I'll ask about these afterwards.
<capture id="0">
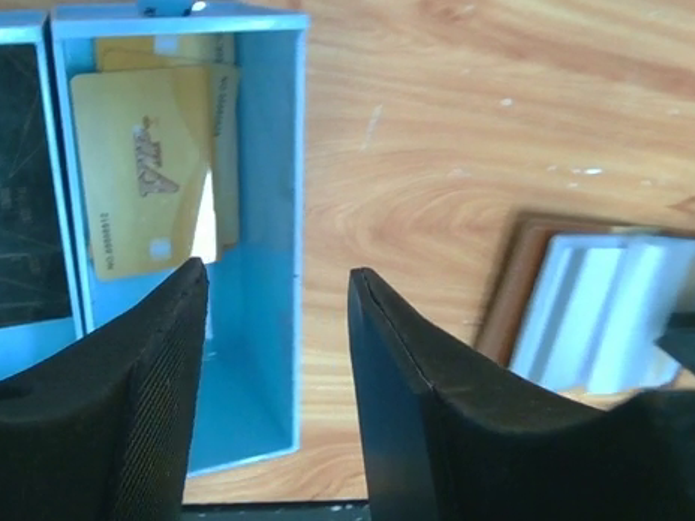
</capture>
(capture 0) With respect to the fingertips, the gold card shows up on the left side of the frame.
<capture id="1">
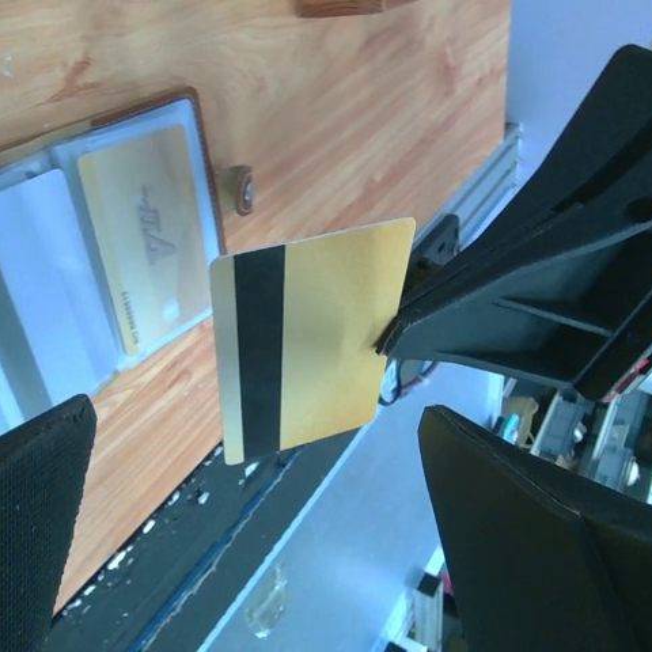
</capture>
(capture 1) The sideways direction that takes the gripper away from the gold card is right.
